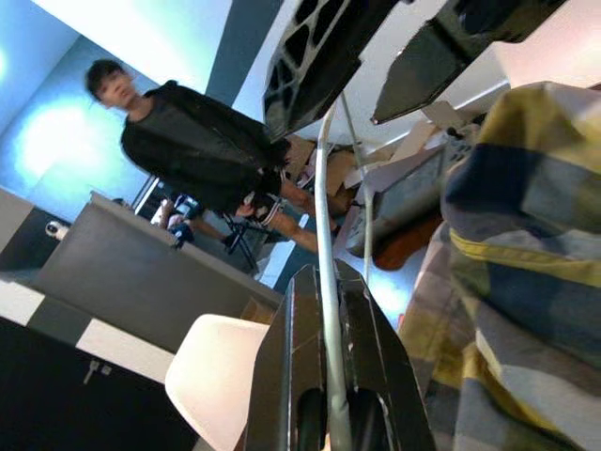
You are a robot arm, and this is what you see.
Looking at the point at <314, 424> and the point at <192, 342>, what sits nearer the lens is the point at <314, 424>.
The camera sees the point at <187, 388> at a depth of 110.6 cm.
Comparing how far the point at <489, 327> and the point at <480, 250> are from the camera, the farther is the point at <480, 250>.
